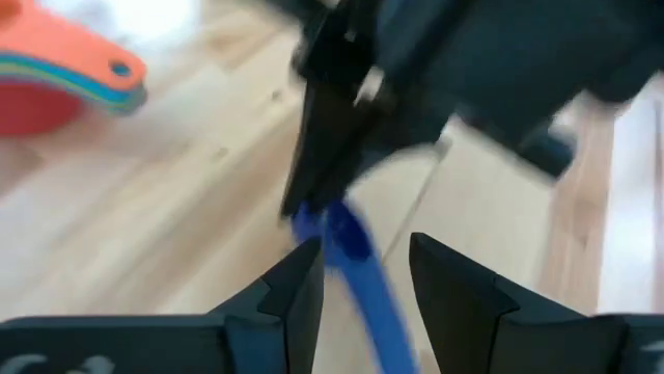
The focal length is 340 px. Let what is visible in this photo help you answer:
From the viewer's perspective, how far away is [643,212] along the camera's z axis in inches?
11.01

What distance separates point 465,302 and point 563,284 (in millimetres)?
213

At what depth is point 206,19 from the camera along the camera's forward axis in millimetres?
352

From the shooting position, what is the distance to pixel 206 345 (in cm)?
3.6

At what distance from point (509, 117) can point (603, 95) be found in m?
0.023

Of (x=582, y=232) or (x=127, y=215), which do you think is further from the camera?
(x=582, y=232)

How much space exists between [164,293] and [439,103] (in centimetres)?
19.4

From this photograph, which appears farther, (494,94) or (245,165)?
(245,165)

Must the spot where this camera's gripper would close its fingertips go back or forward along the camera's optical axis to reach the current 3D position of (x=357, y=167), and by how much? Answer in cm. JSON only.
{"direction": "forward", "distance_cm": 4.2}

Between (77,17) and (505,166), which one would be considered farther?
(77,17)

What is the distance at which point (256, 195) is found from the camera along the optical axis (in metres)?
0.249

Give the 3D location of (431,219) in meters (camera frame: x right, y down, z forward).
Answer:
(0.071, 0.022, 0.248)

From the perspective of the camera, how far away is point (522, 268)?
0.234 metres

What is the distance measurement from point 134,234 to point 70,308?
5.3 centimetres

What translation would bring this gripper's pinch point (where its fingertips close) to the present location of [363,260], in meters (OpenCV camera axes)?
(0.004, 0.015, 0.054)

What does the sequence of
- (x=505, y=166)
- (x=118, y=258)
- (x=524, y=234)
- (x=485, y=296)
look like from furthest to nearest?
(x=505, y=166) → (x=524, y=234) → (x=118, y=258) → (x=485, y=296)

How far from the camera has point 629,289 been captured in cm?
23.6

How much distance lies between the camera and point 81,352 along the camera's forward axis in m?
0.036

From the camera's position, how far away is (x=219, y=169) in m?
0.256

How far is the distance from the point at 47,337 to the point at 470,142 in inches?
12.21

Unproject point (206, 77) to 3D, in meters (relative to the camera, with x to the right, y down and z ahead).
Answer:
(-0.116, -0.102, 0.303)

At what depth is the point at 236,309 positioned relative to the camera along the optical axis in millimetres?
60

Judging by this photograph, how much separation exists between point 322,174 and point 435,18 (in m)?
0.088

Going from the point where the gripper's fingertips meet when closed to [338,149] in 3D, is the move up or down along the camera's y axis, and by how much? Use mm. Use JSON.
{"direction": "up", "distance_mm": 37}

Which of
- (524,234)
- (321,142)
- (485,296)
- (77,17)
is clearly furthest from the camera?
(77,17)

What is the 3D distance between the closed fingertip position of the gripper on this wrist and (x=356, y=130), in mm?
53

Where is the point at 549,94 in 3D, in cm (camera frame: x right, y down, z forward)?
(5.4, -2.4, 8.4)
